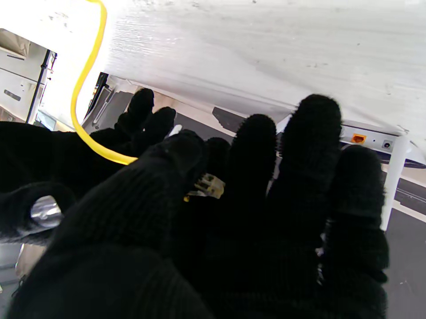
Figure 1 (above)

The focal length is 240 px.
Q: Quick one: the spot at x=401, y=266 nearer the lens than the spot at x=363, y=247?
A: No
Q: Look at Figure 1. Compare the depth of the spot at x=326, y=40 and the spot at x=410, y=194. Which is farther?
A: The spot at x=410, y=194 is further.
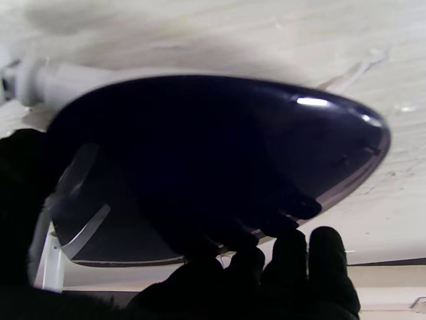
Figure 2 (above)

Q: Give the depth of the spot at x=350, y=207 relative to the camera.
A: It's roughly 18.5 centimetres from the lens.
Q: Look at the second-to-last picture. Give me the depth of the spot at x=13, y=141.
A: It's 16.1 centimetres away.
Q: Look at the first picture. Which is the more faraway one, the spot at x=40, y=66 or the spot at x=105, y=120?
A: Looks like the spot at x=40, y=66.
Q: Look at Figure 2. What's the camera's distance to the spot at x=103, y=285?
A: Its depth is about 42.6 centimetres.
